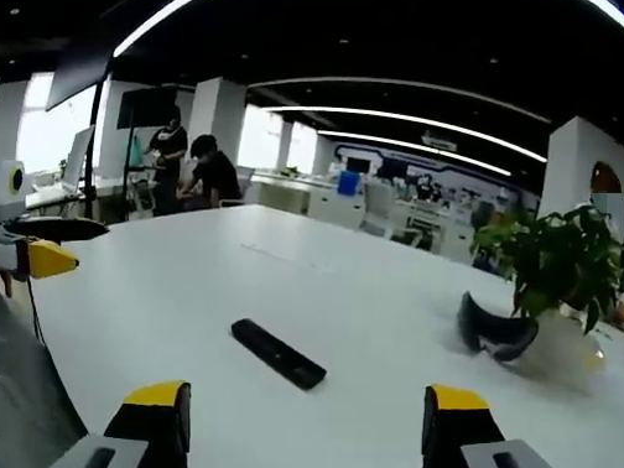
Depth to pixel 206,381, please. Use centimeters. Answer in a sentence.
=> Pixel 206,381 lies at roughly 24.5cm from the camera.
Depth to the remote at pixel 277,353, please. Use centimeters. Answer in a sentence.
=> The remote at pixel 277,353 lies at roughly 30.3cm from the camera.
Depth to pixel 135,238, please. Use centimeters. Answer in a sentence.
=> Pixel 135,238 lies at roughly 63.9cm from the camera.
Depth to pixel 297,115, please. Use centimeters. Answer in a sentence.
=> Pixel 297,115 lies at roughly 561.0cm from the camera.
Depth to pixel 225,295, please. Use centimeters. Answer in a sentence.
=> Pixel 225,295 lies at roughly 44.7cm from the camera.
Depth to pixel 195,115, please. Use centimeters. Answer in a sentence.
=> Pixel 195,115 lies at roughly 367.4cm from the camera.
